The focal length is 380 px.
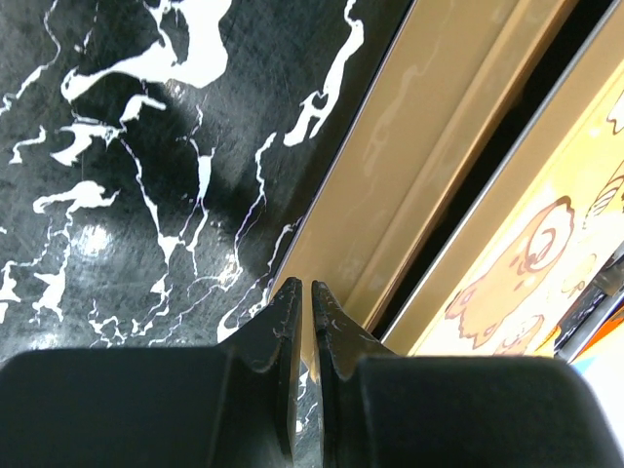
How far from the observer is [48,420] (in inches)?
1.18

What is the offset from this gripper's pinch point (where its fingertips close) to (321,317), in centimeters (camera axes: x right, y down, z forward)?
(0.4, 0.3, -4.1)

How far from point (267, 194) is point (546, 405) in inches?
5.36

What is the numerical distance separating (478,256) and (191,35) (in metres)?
0.114

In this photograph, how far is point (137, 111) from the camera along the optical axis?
0.387 feet

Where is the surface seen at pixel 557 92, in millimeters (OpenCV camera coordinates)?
(68, -41, 105)

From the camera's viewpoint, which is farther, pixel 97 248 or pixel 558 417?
pixel 97 248

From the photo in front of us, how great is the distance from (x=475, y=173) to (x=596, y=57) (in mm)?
41

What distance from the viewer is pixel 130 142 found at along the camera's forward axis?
0.121 meters

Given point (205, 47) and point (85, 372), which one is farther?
point (205, 47)

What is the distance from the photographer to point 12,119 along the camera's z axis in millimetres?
104

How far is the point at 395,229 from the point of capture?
5.13 inches

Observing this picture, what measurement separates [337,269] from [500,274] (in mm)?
63

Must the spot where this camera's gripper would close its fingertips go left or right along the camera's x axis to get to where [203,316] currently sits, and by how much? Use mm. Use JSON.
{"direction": "left", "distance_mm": 49}

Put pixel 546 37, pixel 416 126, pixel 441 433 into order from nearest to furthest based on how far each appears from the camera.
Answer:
1. pixel 441 433
2. pixel 546 37
3. pixel 416 126

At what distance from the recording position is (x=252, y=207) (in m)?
0.157

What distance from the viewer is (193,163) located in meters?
0.135

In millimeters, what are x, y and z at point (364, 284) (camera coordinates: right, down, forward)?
(18, 17, 137)

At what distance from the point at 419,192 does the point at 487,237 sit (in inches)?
1.02

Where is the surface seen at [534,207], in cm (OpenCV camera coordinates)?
(7.5, -1.0, 12.7)

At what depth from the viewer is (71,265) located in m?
0.132

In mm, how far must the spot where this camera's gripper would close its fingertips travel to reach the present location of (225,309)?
51

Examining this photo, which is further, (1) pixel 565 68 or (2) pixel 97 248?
(2) pixel 97 248

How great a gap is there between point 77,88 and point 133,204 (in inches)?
1.57

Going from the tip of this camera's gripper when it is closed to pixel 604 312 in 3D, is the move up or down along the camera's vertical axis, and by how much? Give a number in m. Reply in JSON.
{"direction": "down", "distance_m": 0.082}

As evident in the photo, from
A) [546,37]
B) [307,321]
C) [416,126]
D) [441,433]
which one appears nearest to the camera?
[441,433]

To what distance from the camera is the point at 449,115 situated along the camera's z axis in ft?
0.386
